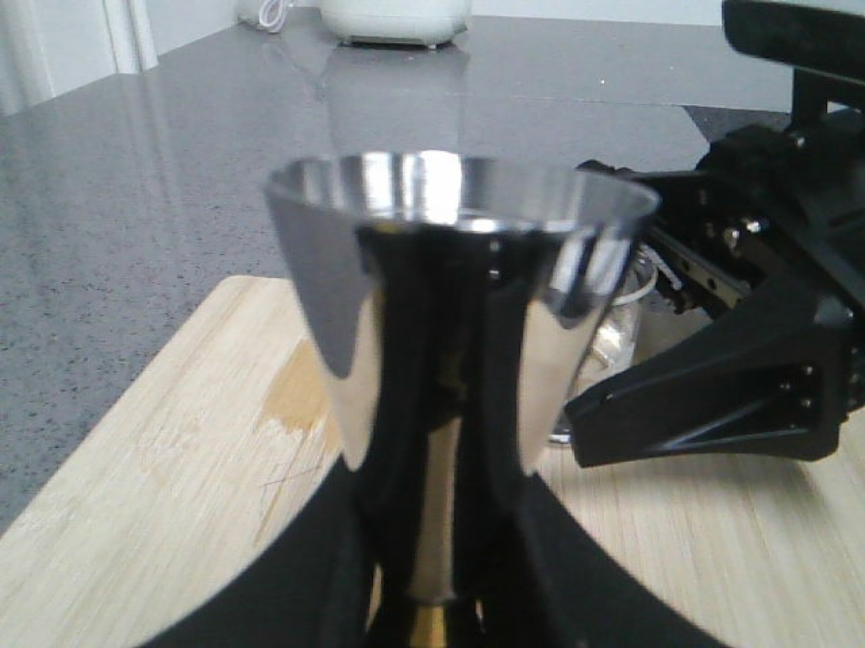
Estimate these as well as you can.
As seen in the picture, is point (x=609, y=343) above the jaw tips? Yes.
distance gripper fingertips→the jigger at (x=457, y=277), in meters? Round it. 0.07 meters away.
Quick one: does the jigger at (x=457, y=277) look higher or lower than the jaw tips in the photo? The jigger at (x=457, y=277) is higher in the photo.
